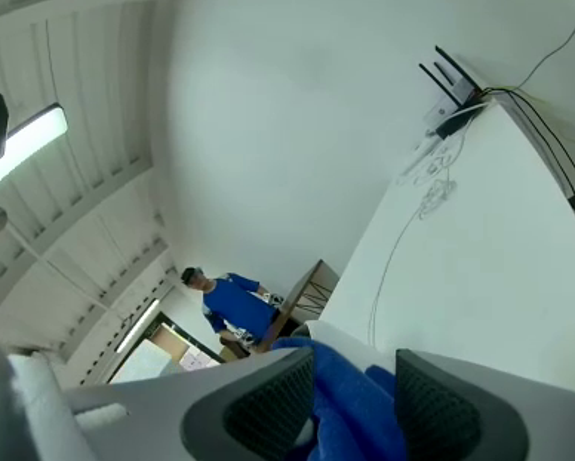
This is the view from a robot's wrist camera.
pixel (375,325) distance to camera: 29.4 cm.
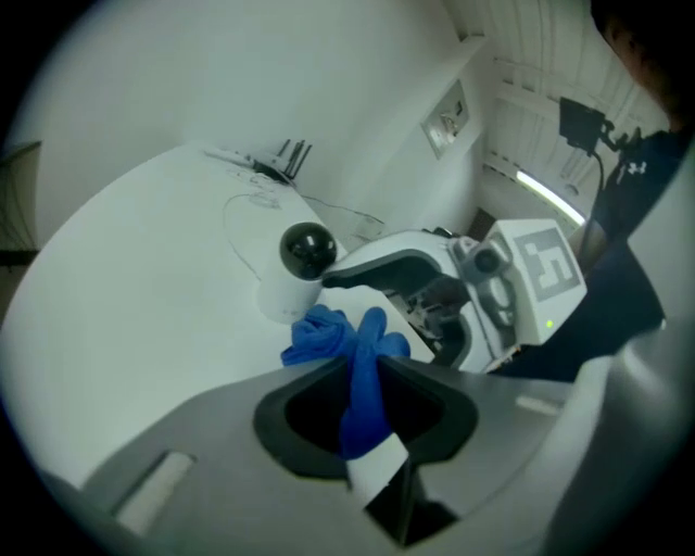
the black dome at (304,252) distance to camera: 14.8 cm.
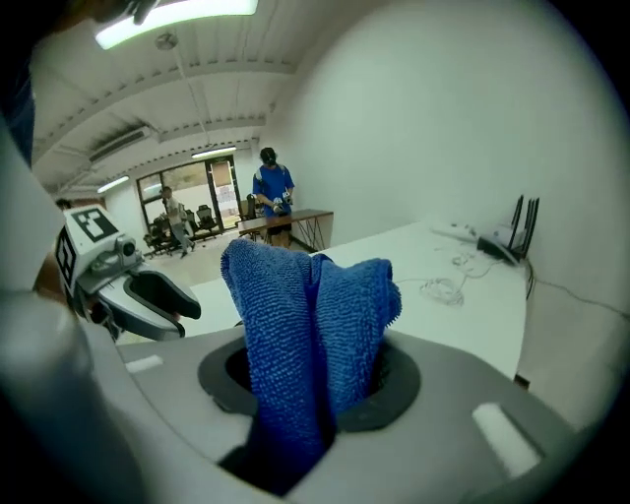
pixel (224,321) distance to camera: 26.2 cm.
